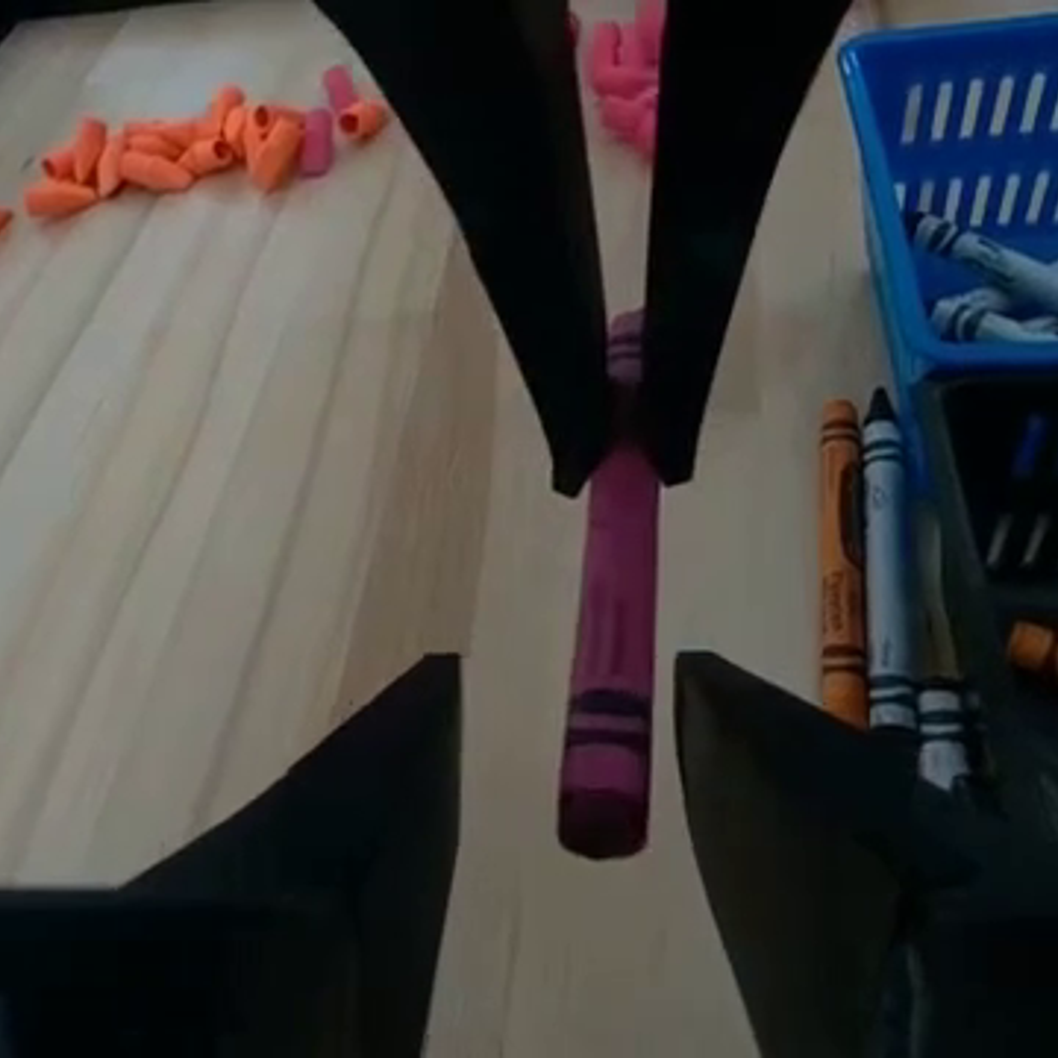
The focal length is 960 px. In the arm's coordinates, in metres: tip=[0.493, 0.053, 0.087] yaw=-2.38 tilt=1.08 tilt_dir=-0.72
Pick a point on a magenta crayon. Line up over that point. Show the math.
Magenta crayon: pixel (603, 677)
Going straight down, the gripper lands at: (588, 703)
Offset right in the image ~ 0.003 m
Offset up in the image ~ -0.008 m, after correcting for the viewing angle (in raw pixels, the point is above the landing spot)
Image right, in the arm's axes = (cos(yaw), sin(yaw)) = (cos(-2.38), sin(-2.38)) = (-0.724, -0.690)
Image up, in the arm's axes = (-sin(yaw), cos(yaw)) = (0.690, -0.724)
Move = offset right * image right + offset up * image up = 0.003 * (-0.724, -0.690) + (-0.008) * (0.690, -0.724) = (-0.008, 0.004) m
Goal = tip + move = (0.493, 0.053) + (-0.008, 0.004) = (0.485, 0.057) m
Distance to move = sqrt((-0.008)**2 + 0.004**2) = 0.009 m
Already lined up (within 0.02 m)? 0.009 < 0.02, so yes
